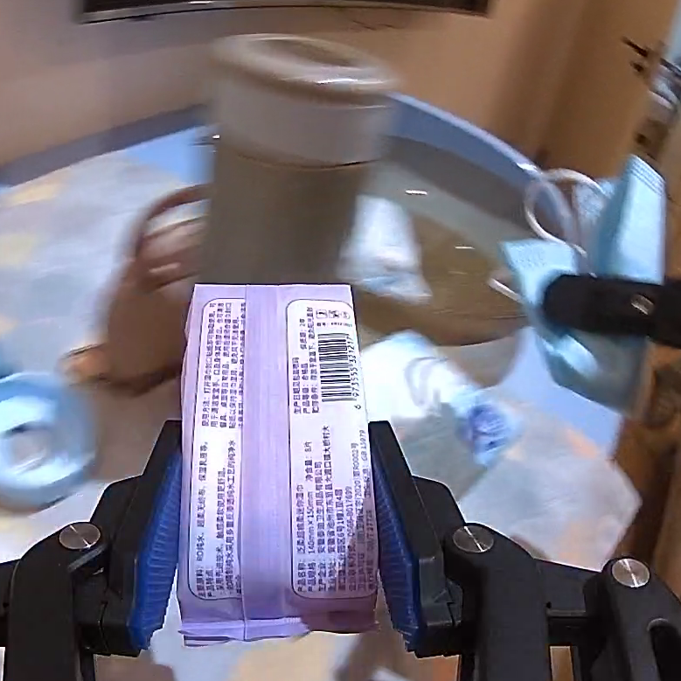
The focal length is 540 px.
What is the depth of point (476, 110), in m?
1.599
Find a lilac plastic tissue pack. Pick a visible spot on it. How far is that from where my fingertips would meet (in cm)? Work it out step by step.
Where the fingertips would meet: pixel (272, 436), depth ~ 13.1 cm
Lilac plastic tissue pack: pixel (276, 456), depth ~ 9.5 cm
Forward = object depth - fingertip depth = 9.5 - 13.1 = -3.6 cm
Right of the fingertips ~ 0.1 cm
Down from the fingertips ~ -0.6 cm
Distance = sqrt(forward**2 + right**2 + down**2) = sqrt((-3.6)**2 + 0.1**2 + (-0.6)**2) = 3.7 cm
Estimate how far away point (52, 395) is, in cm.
26.6
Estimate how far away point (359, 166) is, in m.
0.190
